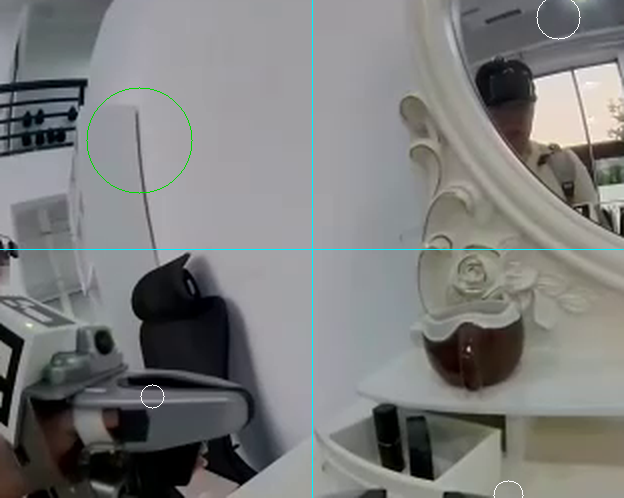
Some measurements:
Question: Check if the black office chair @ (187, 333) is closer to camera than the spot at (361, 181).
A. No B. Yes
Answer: A

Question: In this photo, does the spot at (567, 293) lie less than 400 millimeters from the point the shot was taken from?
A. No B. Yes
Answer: B

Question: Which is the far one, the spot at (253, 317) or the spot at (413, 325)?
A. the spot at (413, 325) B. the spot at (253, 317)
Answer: B

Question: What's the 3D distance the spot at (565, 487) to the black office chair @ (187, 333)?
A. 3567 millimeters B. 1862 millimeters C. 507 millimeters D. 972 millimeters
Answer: D

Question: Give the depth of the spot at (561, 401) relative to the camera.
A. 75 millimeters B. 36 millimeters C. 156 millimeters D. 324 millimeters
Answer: C

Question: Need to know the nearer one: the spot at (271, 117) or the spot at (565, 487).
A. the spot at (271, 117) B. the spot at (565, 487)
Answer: B

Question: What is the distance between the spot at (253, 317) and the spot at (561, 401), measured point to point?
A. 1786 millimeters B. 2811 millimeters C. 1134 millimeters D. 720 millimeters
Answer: D

